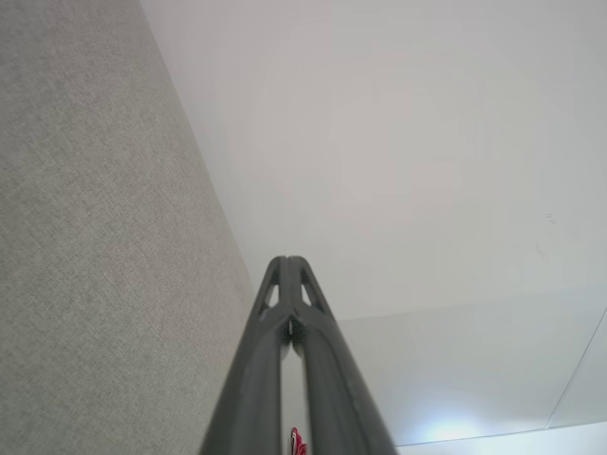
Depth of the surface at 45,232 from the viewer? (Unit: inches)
6.3 inches
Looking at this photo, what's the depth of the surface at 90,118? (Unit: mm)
209 millimeters
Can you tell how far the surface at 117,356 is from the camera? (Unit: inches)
7.9 inches
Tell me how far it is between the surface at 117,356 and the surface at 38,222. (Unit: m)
0.100 meters
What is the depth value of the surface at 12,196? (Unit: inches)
5.8 inches
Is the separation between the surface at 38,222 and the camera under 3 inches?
no
